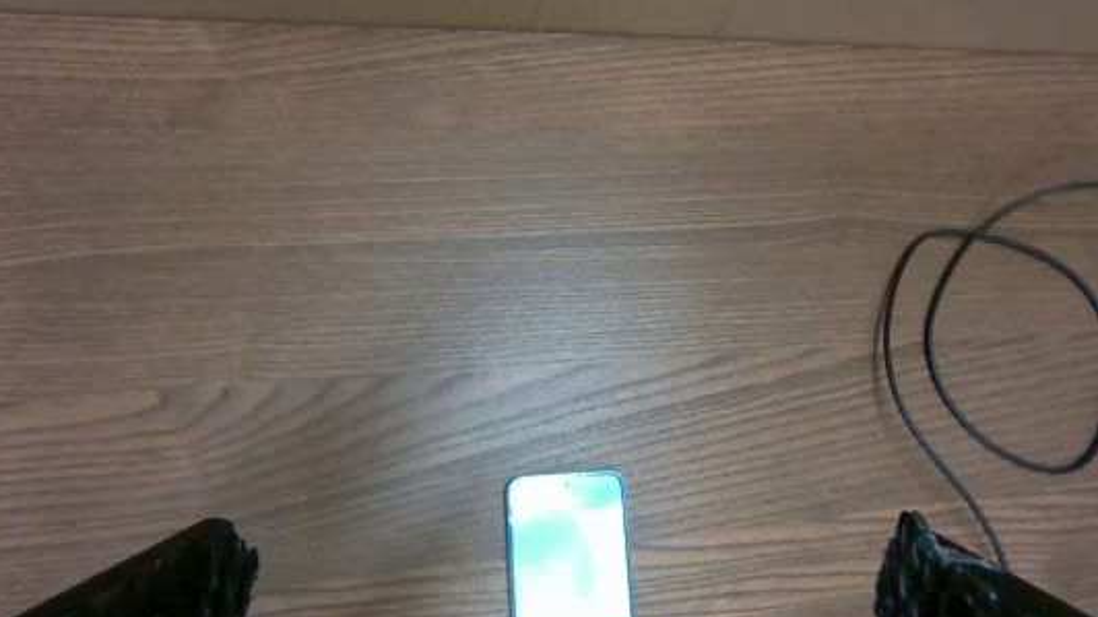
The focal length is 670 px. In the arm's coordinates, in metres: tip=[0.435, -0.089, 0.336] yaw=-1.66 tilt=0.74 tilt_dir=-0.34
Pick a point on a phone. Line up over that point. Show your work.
Phone: pixel (568, 556)
Where the gripper would land: (451, 508)
Gap right in the picture ≈ 0.074 m
Gap up in the picture ≈ -0.030 m
Picture right, in the arm's axes = (cos(yaw), sin(yaw)) = (cos(-1.66), sin(-1.66)) = (-0.089, -0.996)
Picture up, in the arm's axes = (-sin(yaw), cos(yaw)) = (0.996, -0.089)
Move = gap right * picture right + gap up * picture up = 0.074 * (-0.089, -0.996) + (-0.030) * (0.996, -0.089) = (-0.036, -0.071) m
Goal = tip + move = (0.435, -0.089) + (-0.036, -0.071) = (0.399, -0.160) m
Distance to move = sqrt((-0.036)^2 + (-0.071)^2) = 0.080 m
Already lined up (within 0.02 m)? 0.080 >= 0.02, so no
